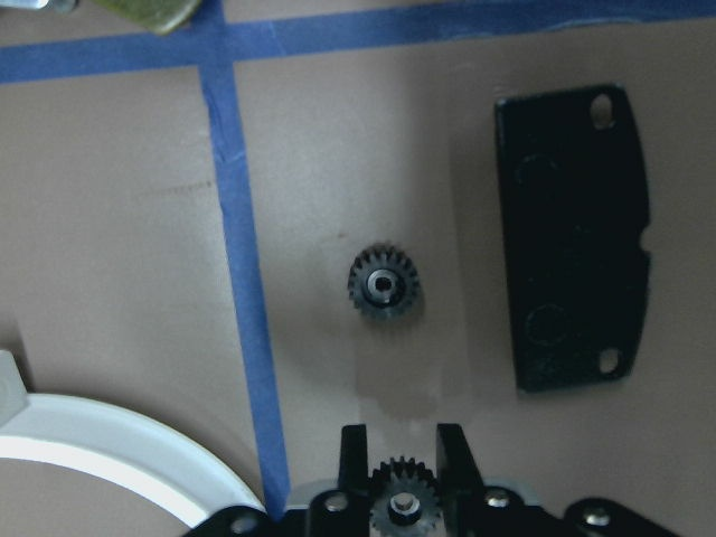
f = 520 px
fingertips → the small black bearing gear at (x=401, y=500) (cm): 1.3
